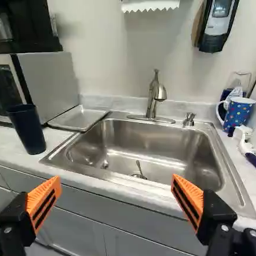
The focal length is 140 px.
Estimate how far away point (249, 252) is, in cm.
9.1
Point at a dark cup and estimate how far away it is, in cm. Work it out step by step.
Location: (27, 129)
Edge pixels: (20, 104), (36, 154)
Span in the image = √((36 - 20)² + (154 - 104)²) = 52 px
Actual span ≈ 18.5 cm
Distance from the camera = focal length × actual span / span in the image = 140 × 18.5 / 52 = 49.8 cm
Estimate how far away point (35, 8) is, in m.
0.56
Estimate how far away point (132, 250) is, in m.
0.55
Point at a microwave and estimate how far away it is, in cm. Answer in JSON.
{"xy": [18, 85], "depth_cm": 54.1}
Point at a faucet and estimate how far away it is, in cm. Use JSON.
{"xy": [156, 96], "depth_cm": 52.1}
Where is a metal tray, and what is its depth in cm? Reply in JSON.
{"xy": [78, 117], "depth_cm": 81.9}
